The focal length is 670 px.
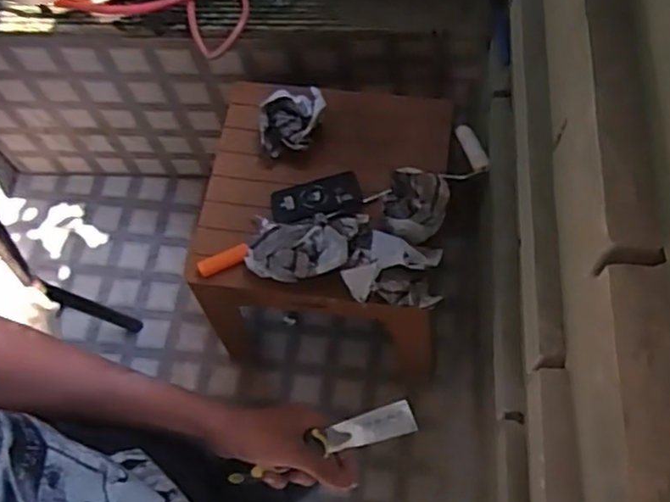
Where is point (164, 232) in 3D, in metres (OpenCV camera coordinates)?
(-0.440, -0.044, 1.806)

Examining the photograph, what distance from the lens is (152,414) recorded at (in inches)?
22.61

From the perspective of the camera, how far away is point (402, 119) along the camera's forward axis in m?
1.37

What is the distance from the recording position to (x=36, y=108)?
5.241 ft

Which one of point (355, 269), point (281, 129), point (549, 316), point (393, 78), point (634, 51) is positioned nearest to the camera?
point (634, 51)

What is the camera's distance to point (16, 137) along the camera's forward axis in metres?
1.73

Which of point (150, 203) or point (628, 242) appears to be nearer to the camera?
point (628, 242)

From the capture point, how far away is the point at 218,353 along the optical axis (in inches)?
63.93

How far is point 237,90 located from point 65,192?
2.084 feet

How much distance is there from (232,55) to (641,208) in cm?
106.6

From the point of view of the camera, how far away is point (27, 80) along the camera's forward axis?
4.894ft

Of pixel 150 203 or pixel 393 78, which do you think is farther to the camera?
pixel 150 203

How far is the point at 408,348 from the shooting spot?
1632 mm

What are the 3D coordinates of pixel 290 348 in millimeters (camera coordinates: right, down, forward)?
(-107, 241, 1645)

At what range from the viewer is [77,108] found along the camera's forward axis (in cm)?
159.8

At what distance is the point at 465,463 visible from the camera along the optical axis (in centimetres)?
151.0

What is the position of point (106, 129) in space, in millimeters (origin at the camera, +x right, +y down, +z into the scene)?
(-540, -287, 1678)

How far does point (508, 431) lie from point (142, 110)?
107.8 centimetres

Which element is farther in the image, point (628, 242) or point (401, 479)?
point (401, 479)

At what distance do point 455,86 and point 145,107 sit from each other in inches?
27.70

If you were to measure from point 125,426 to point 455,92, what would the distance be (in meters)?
1.21

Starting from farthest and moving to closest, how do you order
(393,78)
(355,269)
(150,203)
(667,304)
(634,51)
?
(150,203), (393,78), (355,269), (634,51), (667,304)

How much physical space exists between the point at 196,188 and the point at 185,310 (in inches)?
13.84
